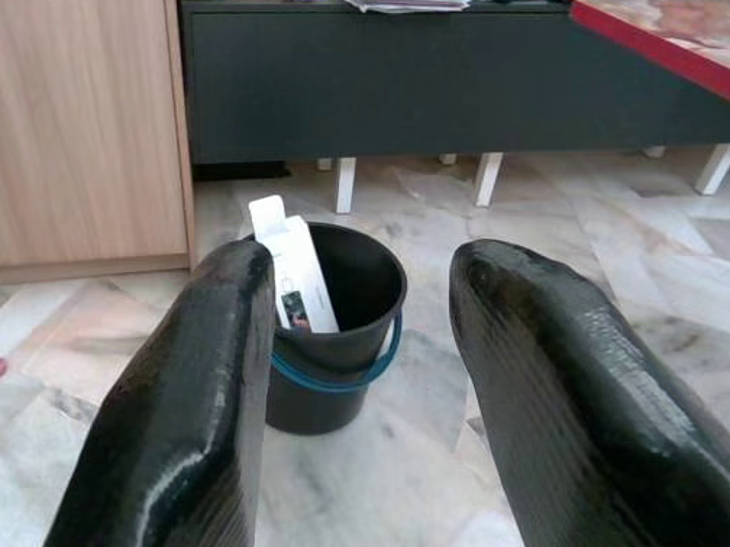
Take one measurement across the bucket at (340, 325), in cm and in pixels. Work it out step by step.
True size ≈ 35.4 cm
Endpoints: (306, 434), (369, 236)
Apparent size = √((369 - 306)² + (434 - 236)²) = 208 px
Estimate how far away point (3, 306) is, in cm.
124.0
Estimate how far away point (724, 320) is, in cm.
127.1
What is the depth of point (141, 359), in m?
0.066
